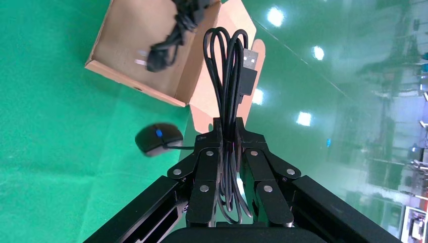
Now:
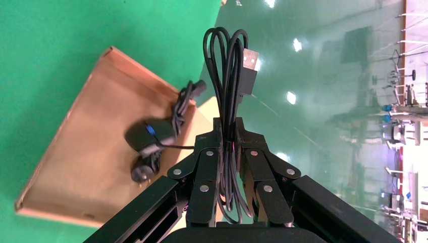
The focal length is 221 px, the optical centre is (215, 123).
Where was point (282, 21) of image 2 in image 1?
out of view
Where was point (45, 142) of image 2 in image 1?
[100, 24]
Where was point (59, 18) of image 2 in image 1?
out of view
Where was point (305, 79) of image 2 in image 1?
[332, 24]
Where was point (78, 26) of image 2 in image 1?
out of view
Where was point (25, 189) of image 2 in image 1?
[92, 57]
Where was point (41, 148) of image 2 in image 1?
[98, 28]
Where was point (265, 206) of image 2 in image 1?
on the gripper
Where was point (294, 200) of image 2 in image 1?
on the gripper
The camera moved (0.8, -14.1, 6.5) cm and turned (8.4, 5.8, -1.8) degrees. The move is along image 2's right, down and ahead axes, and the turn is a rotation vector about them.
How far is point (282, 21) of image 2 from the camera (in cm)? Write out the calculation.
Match in image 1: out of view, so can't triangulate
Depth by eye ≈ 205.3 cm
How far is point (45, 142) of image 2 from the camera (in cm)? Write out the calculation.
Match in image 1: (100, 24)
Lens distortion: small
Corrected for the turn = (100, 24) rotated by (-8.4, -5.8, 1.8) degrees = (80, 52)
Shift in y = 52 − 142 = -90 px
Pixels from centre = 52 − 123 = -71 px
Depth = (focal length × move down − pixels from centre × move ahead) ÷ shift = (221 × (-14.1) − (-71) × 6.5) ÷ (-90) = (-3116.1 − (-461.5)) ÷ (-90) = -2654.6 ÷ (-90) = 29.5 cm
